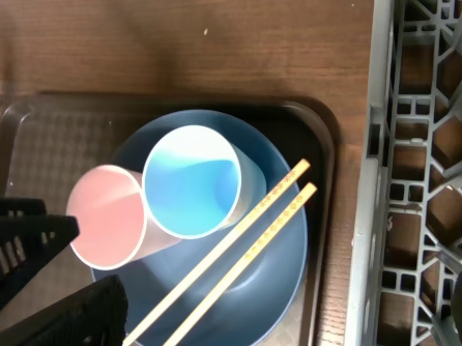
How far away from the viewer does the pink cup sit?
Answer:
Roughly 24.1 cm.
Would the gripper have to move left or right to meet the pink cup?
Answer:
Confirmed: left.
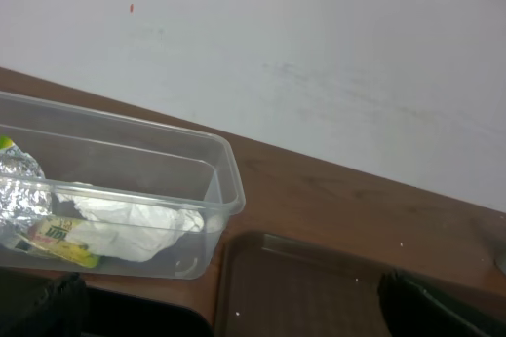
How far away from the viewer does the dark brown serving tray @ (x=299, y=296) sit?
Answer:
Roughly 31.8 cm.
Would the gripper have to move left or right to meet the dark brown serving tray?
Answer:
Confirmed: right.
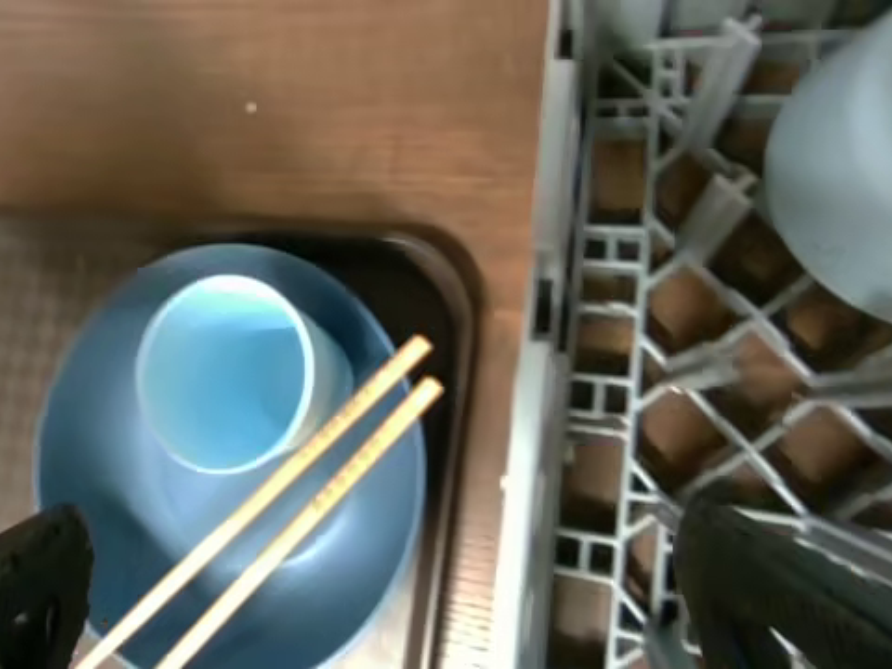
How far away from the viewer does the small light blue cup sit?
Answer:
Roughly 30.5 cm.
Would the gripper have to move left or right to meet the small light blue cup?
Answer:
Confirmed: left.
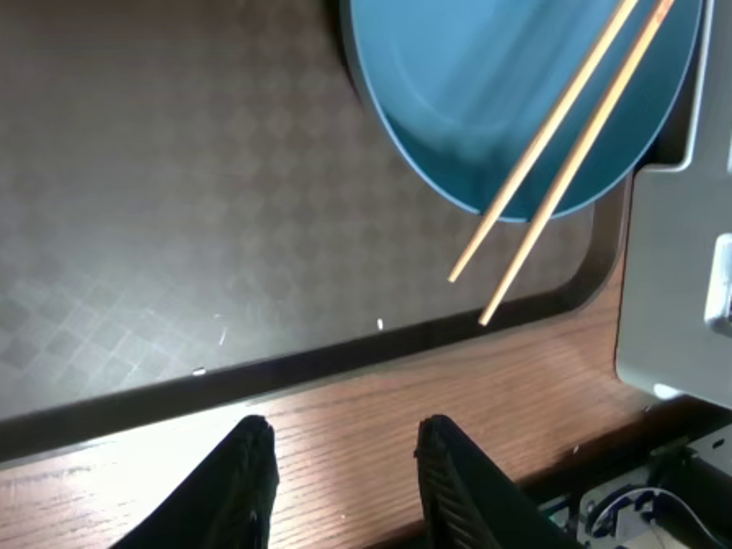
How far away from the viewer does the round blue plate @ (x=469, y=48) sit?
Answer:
Roughly 27.3 cm.
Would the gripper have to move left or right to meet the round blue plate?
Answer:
Confirmed: right.
